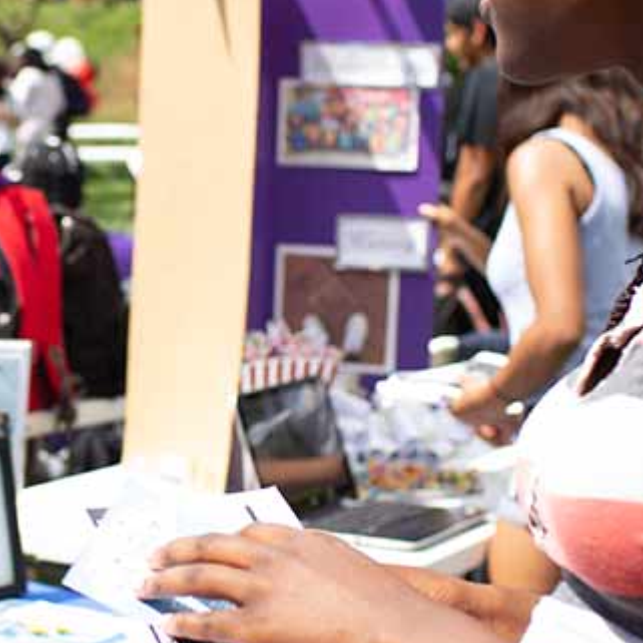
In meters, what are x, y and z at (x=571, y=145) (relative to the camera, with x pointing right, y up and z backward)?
(0.53, 0.37, -3.71)

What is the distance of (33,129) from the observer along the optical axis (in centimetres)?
1247

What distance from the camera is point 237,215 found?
346 centimetres

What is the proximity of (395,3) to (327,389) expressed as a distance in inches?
38.7

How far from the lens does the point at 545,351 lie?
3558 mm

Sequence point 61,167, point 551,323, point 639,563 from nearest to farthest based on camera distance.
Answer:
point 639,563 < point 551,323 < point 61,167

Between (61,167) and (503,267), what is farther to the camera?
(61,167)

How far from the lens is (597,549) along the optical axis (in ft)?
3.52

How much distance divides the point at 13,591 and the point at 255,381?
0.80m

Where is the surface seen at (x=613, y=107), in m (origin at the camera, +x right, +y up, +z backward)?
(0.64, 0.48, -3.90)

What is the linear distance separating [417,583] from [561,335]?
2.21 metres

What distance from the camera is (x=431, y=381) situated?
4064 millimetres

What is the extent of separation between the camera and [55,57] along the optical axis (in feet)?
52.6

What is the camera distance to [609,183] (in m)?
3.74

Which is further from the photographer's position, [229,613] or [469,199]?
[469,199]

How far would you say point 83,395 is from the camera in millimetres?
5239

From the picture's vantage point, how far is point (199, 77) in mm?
3502

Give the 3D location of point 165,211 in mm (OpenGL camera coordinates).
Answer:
(-322, 228, -3537)

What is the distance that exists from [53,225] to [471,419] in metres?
1.74

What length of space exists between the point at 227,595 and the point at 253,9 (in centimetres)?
241

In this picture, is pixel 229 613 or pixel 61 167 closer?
pixel 229 613

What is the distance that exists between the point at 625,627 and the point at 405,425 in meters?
2.88

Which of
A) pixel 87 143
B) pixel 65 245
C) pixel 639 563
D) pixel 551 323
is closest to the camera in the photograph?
pixel 639 563
